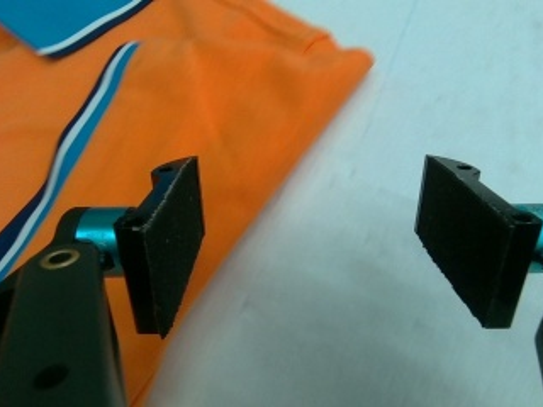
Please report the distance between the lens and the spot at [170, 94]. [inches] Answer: That's 6.3 in.
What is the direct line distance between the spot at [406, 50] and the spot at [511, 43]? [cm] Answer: Estimated: 5.1 cm.
